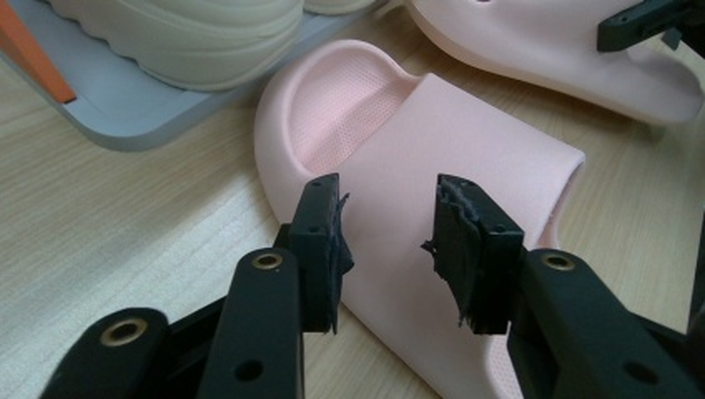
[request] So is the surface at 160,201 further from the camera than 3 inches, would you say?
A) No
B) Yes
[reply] B
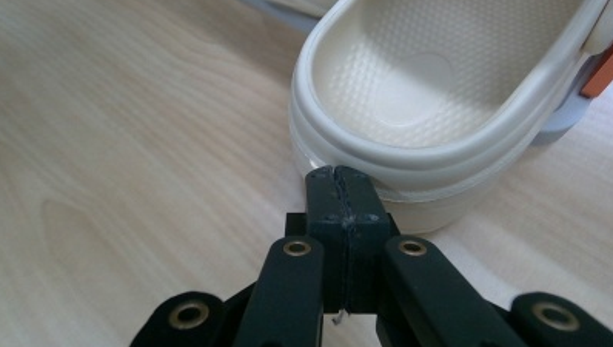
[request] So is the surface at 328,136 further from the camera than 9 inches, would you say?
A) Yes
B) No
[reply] B
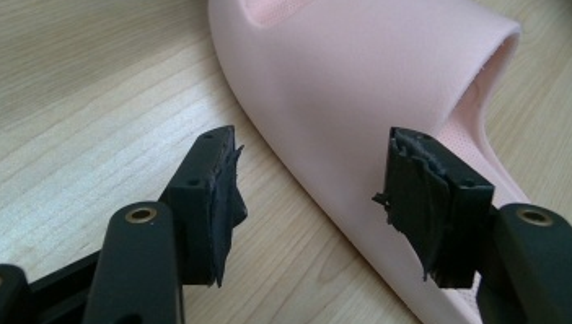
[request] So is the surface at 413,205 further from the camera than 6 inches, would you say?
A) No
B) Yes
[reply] A
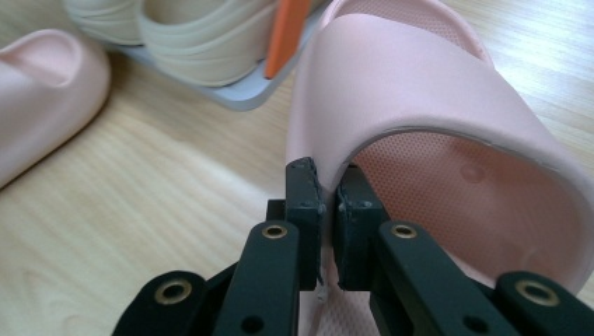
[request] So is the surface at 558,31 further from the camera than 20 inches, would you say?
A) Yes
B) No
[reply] B
